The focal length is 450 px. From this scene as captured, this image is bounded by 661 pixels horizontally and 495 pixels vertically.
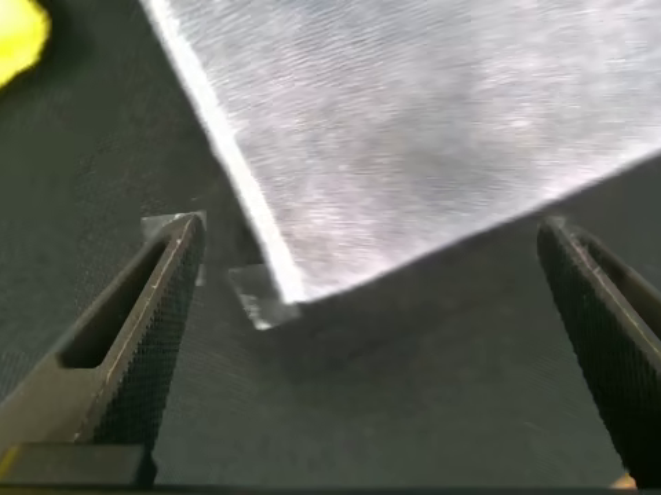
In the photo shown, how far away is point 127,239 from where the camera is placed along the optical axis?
158mm

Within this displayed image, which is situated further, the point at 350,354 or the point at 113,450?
the point at 350,354

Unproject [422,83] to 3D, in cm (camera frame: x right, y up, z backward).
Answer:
(3.4, 6.2, -16.6)

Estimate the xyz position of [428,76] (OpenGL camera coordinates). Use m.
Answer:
(0.037, 0.064, -0.166)

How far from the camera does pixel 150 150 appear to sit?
15.5cm

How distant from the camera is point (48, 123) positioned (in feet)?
0.48

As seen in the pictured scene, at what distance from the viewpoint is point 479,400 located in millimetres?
203

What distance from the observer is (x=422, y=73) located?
165mm

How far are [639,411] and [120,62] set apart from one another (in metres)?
0.17

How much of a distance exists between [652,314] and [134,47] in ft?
0.54

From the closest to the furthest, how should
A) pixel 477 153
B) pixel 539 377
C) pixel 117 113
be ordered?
1. pixel 117 113
2. pixel 477 153
3. pixel 539 377

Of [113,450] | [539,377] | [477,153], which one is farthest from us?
[539,377]

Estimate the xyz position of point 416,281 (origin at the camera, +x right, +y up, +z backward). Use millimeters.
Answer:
(36, -14, -186)

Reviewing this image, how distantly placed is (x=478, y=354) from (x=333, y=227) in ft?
0.30

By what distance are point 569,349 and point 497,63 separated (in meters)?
0.14

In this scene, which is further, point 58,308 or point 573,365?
point 573,365

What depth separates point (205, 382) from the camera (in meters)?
0.17

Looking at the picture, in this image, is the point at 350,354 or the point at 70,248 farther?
the point at 350,354

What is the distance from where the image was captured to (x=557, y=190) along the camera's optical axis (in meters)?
0.18

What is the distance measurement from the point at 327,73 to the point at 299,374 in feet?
0.38

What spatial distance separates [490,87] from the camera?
17.2cm

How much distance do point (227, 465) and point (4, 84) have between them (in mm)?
160

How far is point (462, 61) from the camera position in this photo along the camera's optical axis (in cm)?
16.8
